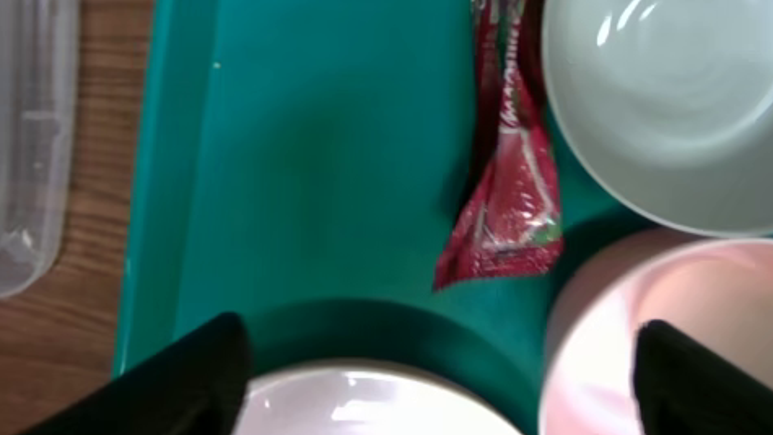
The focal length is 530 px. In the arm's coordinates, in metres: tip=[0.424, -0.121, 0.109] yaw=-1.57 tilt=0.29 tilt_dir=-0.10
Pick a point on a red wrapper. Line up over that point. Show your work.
Red wrapper: pixel (505, 237)
Spot straight below the gripper: (433, 195)
Offset right in the image: about 0.025 m
Offset up in the image: about -0.009 m
Image right, in the arm's axes = (cos(yaw), sin(yaw)) = (cos(-1.57), sin(-1.57)) = (0.001, -1.000)
Image up, in the arm's axes = (-sin(yaw), cos(yaw)) = (1.000, 0.001)
Move = offset right * image right + offset up * image up = 0.025 * (0.001, -1.000) + (-0.009) * (1.000, 0.001) = (-0.009, -0.025) m
Target = tip + move = (0.424, -0.121) + (-0.009, -0.025) = (0.415, -0.146) m
Length of the move = sqrt((-0.009)^2 + (-0.025)^2) = 0.027 m
Lined up before the move (within 0.02 m)? 0.027 >= 0.02, so no
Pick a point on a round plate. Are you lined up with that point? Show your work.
Round plate: pixel (321, 404)
Spot straight below the gripper: (433, 195)
Offset right in the image: about -0.045 m
Offset up in the image: about -0.087 m
Image right, in the arm's axes = (cos(yaw), sin(yaw)) = (cos(-1.57), sin(-1.57)) = (0.001, -1.000)
Image up, in the arm's axes = (-sin(yaw), cos(yaw)) = (1.000, 0.001)
Move = offset right * image right + offset up * image up = -0.045 * (0.001, -1.000) + (-0.087) * (1.000, 0.001) = (-0.087, 0.045) m
Target = tip + move = (0.424, -0.121) + (-0.087, 0.045) = (0.337, -0.076) m
Length of the move = sqrt((-0.087)^2 + 0.045^2) = 0.098 m
Lined up (within 0.02 m)? 0.098 >= 0.02, so no
